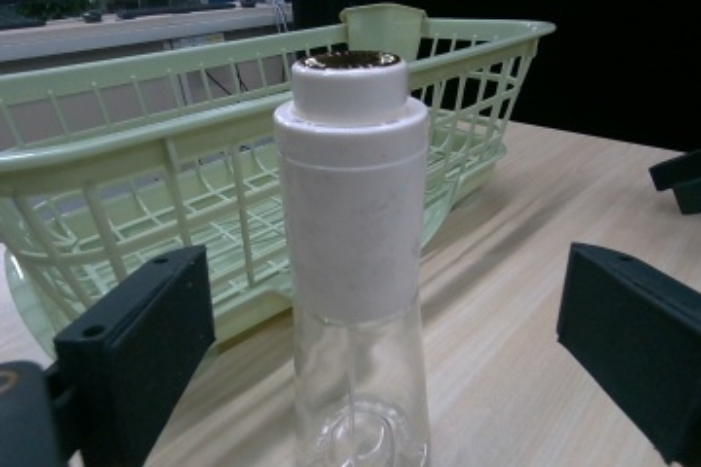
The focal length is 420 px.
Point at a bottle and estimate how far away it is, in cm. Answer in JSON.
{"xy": [351, 121], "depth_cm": 10.5}
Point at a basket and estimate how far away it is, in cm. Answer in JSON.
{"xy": [108, 156], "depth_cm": 15.2}
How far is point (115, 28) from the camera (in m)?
1.32
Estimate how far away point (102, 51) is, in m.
1.31
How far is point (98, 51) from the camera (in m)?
1.31
